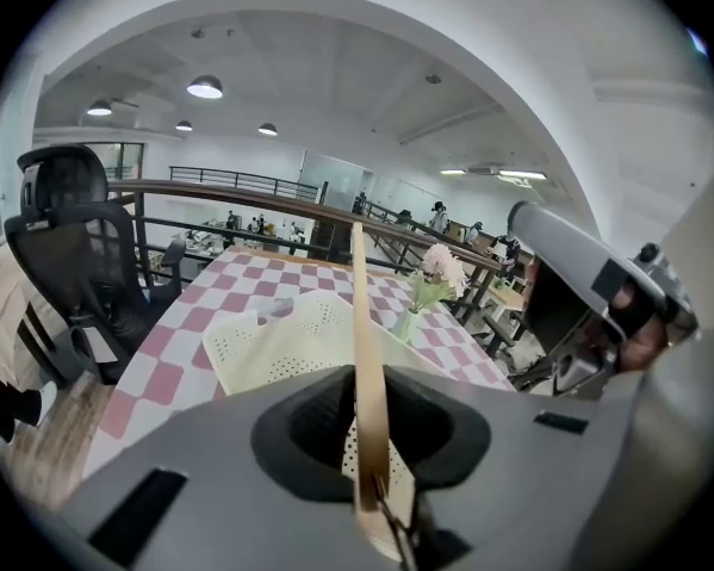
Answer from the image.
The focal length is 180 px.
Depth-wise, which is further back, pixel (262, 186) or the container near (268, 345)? pixel (262, 186)
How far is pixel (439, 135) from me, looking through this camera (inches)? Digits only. 140.7
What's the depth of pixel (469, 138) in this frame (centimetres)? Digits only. 312.5
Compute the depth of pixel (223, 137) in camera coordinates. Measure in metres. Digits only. 3.907
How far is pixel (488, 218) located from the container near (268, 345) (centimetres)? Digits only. 648.8
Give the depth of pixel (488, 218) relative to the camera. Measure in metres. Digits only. 4.703
